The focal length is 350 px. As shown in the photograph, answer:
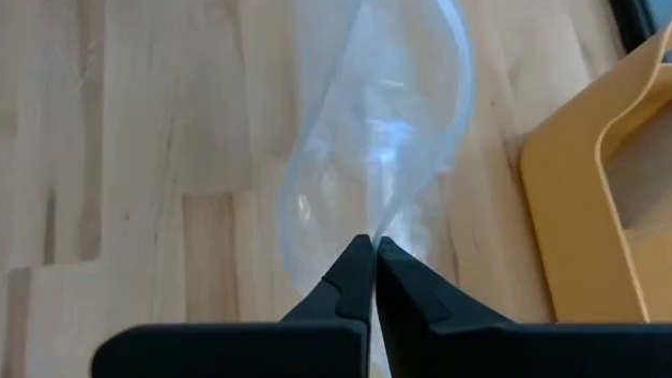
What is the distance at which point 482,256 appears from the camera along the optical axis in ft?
0.816

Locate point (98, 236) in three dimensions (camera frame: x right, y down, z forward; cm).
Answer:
(-13.5, 2.7, 19.8)

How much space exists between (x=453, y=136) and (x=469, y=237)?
78 millimetres

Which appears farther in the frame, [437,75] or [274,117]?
[437,75]

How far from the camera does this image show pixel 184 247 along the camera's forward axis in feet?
0.678

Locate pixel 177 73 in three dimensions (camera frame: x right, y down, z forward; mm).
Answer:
(-105, -76, 230)

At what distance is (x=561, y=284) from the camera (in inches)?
9.25

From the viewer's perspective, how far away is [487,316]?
0.060 metres

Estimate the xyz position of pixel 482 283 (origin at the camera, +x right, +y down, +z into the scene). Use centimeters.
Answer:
(10.4, 6.7, 24.4)

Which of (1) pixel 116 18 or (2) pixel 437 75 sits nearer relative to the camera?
(1) pixel 116 18

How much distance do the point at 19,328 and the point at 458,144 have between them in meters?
0.293

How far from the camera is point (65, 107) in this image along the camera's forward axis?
210mm

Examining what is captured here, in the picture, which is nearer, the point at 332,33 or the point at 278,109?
the point at 278,109

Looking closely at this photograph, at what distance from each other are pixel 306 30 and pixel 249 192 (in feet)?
0.428

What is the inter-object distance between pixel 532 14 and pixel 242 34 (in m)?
0.263

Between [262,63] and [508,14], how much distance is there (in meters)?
0.229

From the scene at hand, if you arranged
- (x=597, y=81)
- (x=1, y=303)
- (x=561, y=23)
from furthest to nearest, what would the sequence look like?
1. (x=561, y=23)
2. (x=597, y=81)
3. (x=1, y=303)

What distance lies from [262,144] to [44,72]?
0.136m

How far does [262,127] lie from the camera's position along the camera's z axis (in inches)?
9.24

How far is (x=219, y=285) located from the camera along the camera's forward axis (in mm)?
206

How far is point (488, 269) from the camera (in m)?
0.248

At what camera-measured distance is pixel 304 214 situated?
0.747ft

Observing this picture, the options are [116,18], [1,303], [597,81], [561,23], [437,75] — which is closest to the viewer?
[1,303]
